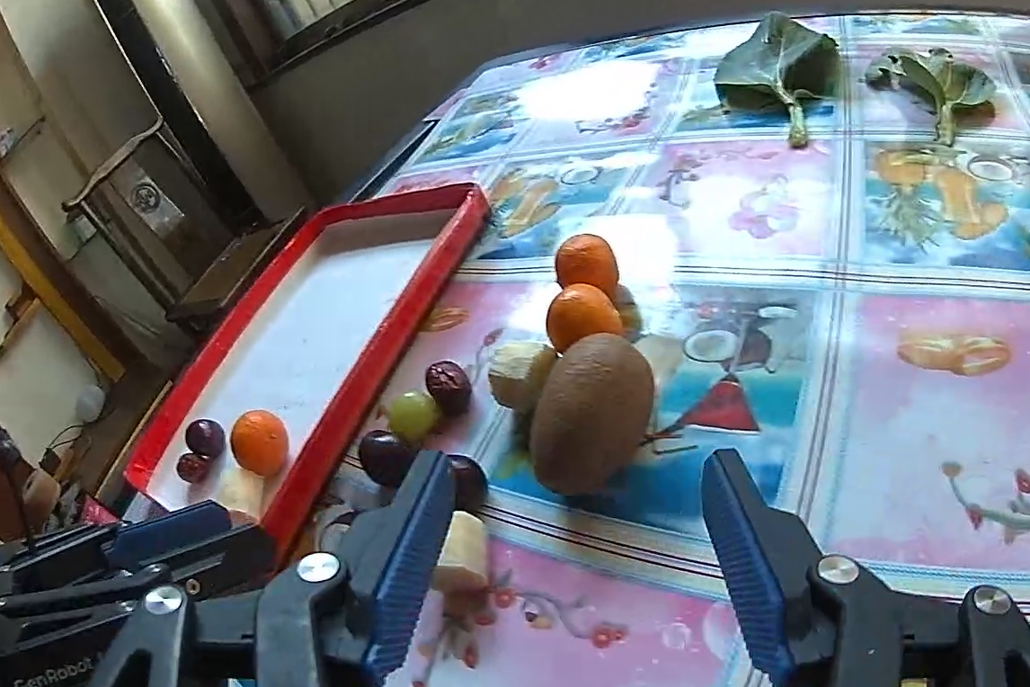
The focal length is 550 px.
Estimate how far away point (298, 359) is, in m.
0.35
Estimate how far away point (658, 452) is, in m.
0.21
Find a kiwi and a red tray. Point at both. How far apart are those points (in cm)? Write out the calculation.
Kiwi: at (593, 411), depth ≈ 18.8 cm
Red tray: at (324, 325), depth ≈ 36.5 cm
Offset in the image plane ≈ 18.7 cm
Depth offset = 36.5 - 18.8 = 17.7 cm
Straight-line distance = √(offset in the image plane² + depth offset²) = √(18.7² + 17.7²) = 25.7 cm
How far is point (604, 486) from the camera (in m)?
0.21
